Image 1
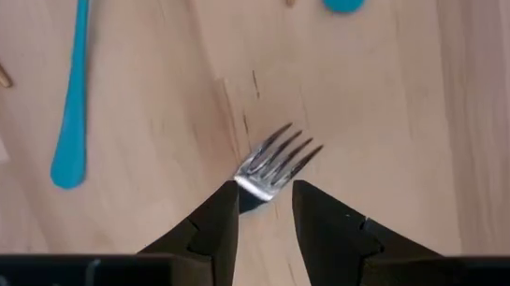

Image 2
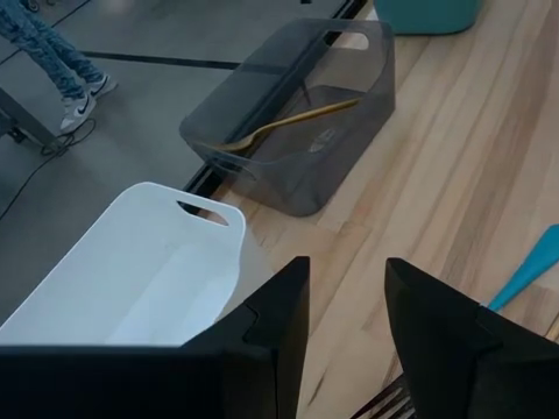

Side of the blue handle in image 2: right.
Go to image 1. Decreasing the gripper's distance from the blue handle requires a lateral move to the left.
